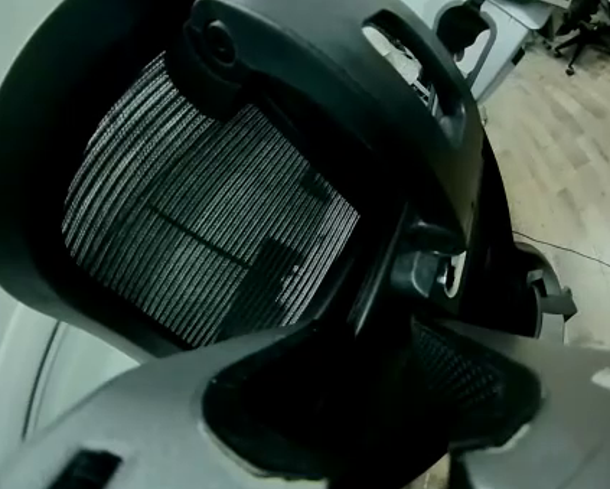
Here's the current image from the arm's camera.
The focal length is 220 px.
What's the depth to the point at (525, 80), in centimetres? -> 89.7
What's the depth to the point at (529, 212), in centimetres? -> 72.3
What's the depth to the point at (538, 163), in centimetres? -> 72.1
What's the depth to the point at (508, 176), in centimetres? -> 90.8
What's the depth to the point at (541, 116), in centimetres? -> 73.4
